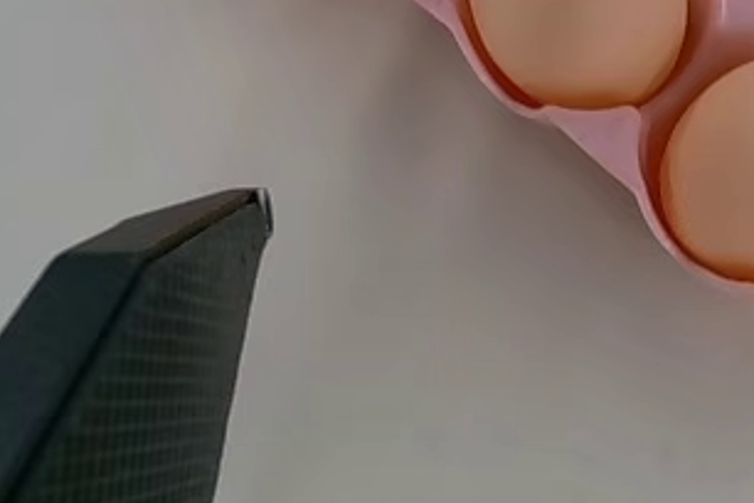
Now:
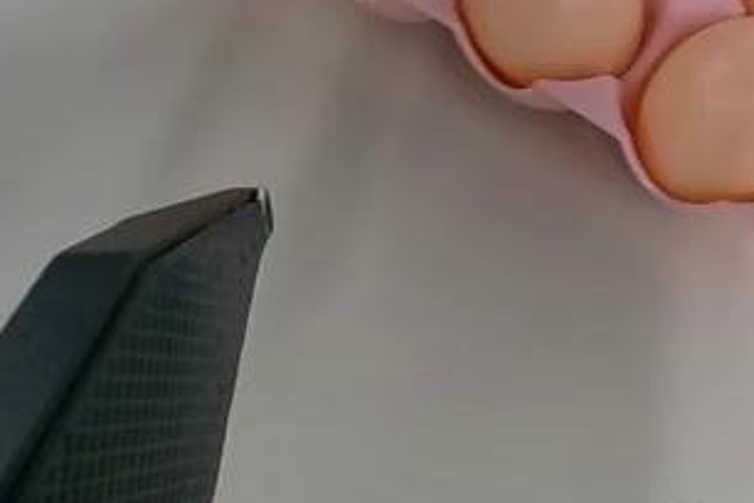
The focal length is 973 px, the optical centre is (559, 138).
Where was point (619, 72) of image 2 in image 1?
[645, 103]
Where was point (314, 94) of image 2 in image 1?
[303, 71]
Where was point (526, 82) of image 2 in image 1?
[537, 103]
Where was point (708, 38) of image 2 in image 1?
[753, 73]
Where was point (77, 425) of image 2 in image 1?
on the gripper
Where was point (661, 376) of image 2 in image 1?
[653, 462]
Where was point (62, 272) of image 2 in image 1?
on the gripper
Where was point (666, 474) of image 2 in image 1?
out of view
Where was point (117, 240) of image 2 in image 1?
on the gripper
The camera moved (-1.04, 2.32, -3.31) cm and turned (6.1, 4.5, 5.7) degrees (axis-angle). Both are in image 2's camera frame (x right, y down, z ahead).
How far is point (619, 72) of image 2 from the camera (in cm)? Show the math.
Match in image 1: (645, 103)
Lens distortion: small
Without the rotation = (645, 103) rotated by (-6.1, -4.5, -5.7) degrees = (570, 202)
Disparity in y = 202 - 72 = 130 px
Pixels from centre = 202 - 138 = 64 px
Depth = (focal length × move down - pixels from centre × move ahead) / disparity = (973 × 2.32 - 64 × (-3.31)) / 130 = (2257.36 - (-211.84)) / 130 = 2469.2 / 130 = 19.0 cm
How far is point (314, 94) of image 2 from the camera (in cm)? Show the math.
Match in image 1: (303, 71)
Lens distortion: small
Without the rotation = (303, 71) rotated by (-6.1, -4.5, -5.7) degrees = (219, 204)
Disparity in y = 204 - 94 = 110 px
Pixels from centre = 204 - 138 = 66 px
Depth = (focal length × move down - pixels from centre × move ahead) / disparity = (973 × 2.32 - 66 × (-3.31)) / 110 = (2257.36 - (-218.46)) / 110 = 2475.82 / 110 = 22.5 cm
